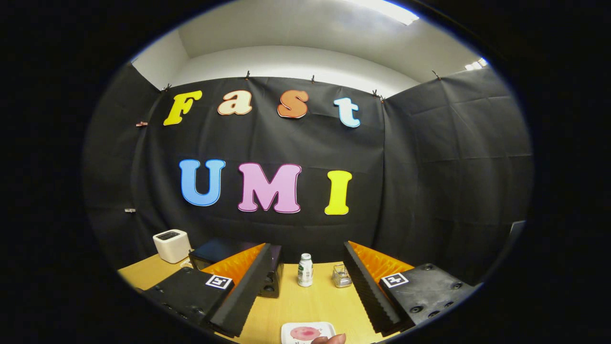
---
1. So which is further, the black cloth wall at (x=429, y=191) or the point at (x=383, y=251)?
point at (x=383, y=251)
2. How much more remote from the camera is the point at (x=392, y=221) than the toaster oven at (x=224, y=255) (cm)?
46.1
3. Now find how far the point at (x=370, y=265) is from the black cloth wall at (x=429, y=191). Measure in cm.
85.6
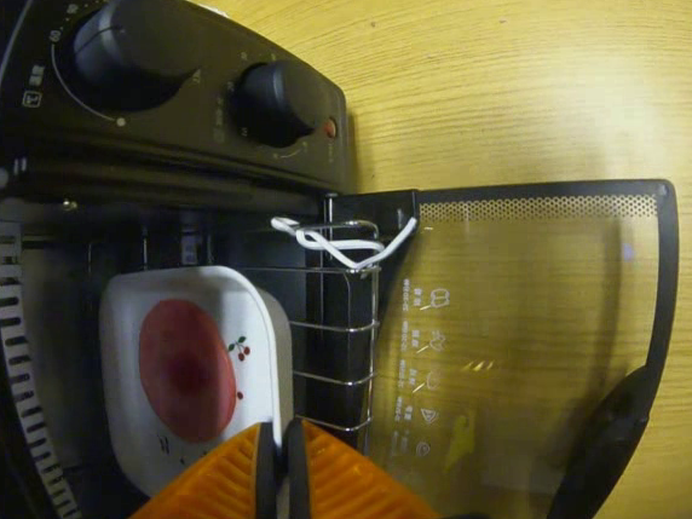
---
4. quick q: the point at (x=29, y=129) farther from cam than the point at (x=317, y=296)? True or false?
false
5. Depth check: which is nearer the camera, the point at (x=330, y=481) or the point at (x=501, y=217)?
point at (x=330, y=481)
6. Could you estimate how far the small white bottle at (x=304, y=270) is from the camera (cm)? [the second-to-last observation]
49.9
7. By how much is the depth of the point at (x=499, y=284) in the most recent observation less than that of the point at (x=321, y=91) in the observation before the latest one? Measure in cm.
75.7
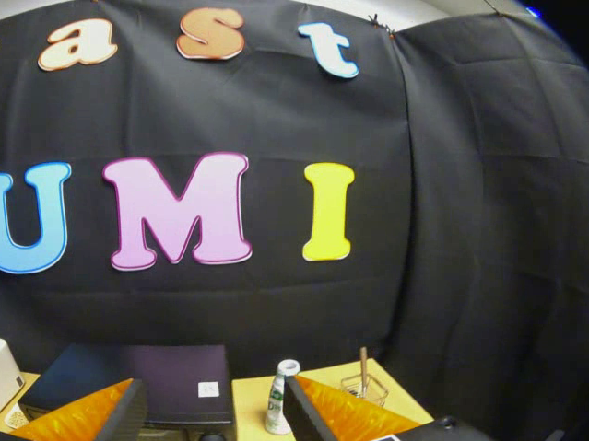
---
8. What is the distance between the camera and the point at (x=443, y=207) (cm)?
90.5
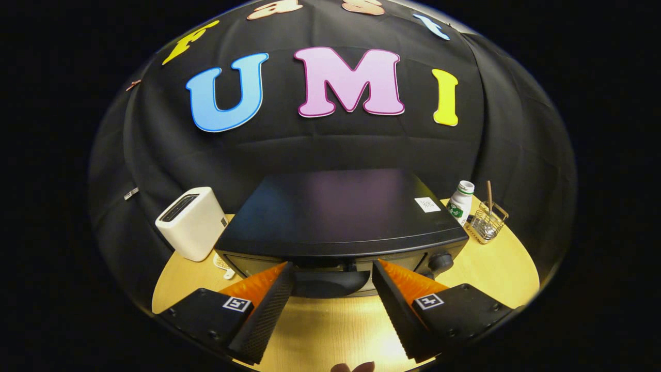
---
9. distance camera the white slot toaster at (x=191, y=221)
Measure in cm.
30.7
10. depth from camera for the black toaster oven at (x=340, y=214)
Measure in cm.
20.7
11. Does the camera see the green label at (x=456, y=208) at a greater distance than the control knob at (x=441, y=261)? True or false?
true
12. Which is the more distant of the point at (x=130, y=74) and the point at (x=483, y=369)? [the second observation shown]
point at (x=483, y=369)
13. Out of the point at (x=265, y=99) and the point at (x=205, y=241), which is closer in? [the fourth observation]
point at (x=205, y=241)
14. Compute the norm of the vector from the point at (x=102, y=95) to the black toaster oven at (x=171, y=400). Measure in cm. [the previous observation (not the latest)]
80.3
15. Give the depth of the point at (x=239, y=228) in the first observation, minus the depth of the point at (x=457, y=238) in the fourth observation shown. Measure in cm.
65.0
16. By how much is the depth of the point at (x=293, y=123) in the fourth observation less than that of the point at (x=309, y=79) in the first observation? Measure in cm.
47.3
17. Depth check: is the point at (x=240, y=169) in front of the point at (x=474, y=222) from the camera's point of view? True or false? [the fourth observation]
false
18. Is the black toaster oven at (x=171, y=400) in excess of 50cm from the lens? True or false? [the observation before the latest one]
false
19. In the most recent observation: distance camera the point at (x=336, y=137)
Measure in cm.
53.4
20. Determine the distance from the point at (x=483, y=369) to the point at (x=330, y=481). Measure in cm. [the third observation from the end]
11.3
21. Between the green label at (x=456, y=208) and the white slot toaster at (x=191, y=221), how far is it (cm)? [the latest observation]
63.3
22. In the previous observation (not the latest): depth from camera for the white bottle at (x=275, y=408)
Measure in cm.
44.7
